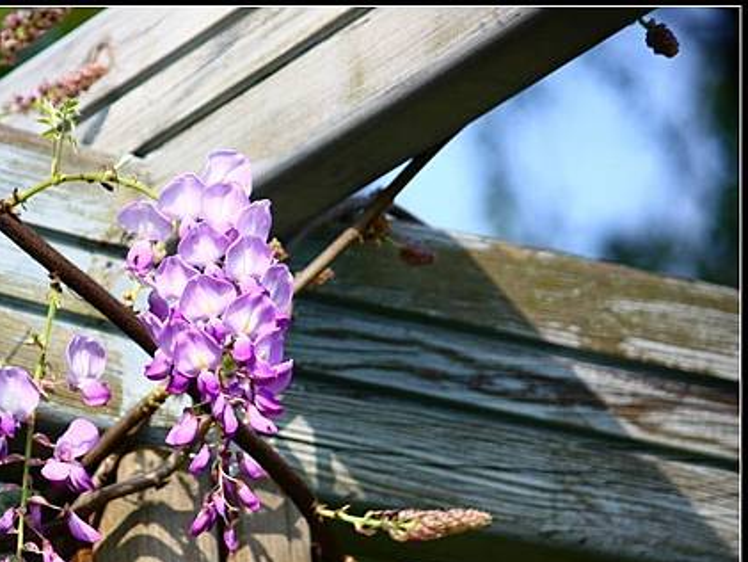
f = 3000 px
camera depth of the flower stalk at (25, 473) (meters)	1.150
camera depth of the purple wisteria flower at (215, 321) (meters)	1.111
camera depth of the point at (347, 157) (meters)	1.308
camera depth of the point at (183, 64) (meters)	1.374
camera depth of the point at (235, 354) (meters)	1.102
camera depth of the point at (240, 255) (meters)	1.123
